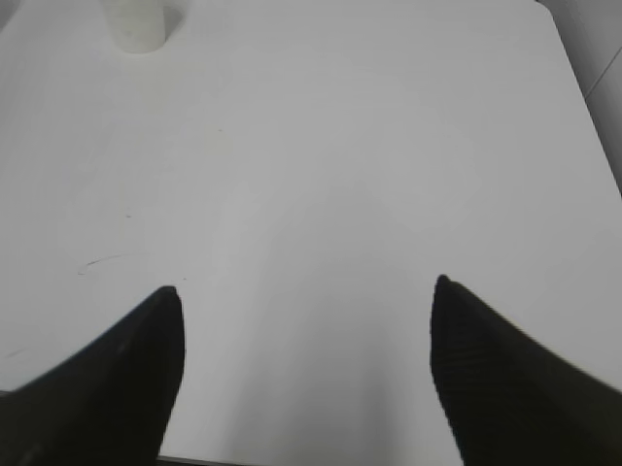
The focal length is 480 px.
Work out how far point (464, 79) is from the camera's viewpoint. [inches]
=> 20.9
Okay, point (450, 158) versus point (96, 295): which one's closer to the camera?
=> point (96, 295)
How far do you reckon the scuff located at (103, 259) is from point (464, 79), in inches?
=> 16.2
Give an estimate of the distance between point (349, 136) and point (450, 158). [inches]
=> 3.9
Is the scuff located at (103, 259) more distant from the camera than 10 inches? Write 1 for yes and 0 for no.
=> 1
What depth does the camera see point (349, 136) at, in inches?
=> 18.2
